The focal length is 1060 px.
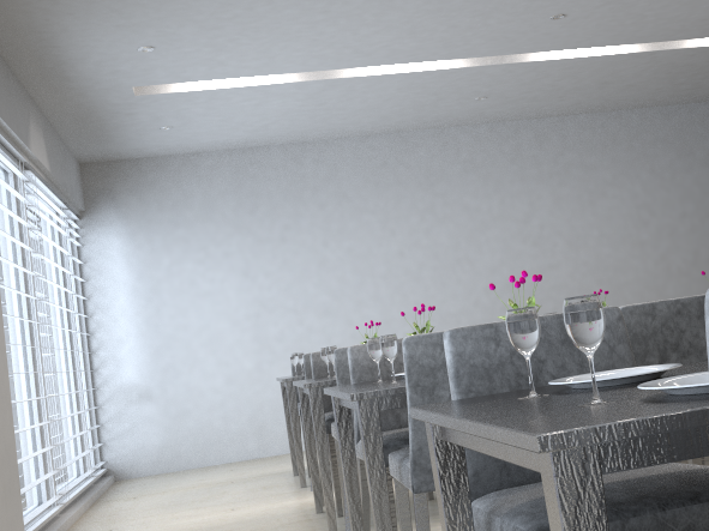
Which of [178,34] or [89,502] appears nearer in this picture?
[178,34]

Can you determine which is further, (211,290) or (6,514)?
(211,290)

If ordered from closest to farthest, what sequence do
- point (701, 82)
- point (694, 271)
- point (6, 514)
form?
point (6, 514), point (701, 82), point (694, 271)

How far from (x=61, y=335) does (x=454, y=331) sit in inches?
241

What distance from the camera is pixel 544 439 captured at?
3.53 feet

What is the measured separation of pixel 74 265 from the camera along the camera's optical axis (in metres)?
8.49

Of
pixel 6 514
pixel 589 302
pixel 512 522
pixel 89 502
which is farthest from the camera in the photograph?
pixel 89 502

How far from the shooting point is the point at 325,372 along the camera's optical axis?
5.37m

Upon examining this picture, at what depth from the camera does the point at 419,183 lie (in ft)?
29.2

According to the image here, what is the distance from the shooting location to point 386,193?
29.1 ft

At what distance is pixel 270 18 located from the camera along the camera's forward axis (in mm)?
5524

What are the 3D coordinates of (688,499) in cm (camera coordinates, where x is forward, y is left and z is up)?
(162, -52, -36)

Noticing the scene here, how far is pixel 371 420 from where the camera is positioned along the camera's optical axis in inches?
109

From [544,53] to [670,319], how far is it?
185 inches

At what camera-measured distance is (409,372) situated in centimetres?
258

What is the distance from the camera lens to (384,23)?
19.1 feet

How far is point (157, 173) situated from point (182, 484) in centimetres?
261

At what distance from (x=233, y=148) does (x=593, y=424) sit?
7811 mm

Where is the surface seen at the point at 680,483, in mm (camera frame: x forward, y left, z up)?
(1684, -526, -352)

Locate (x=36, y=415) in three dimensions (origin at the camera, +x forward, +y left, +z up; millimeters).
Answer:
(6207, 1793, -847)

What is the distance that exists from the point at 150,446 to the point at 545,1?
15.5 feet

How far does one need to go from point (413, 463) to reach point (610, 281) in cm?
678

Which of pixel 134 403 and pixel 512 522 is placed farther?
pixel 134 403
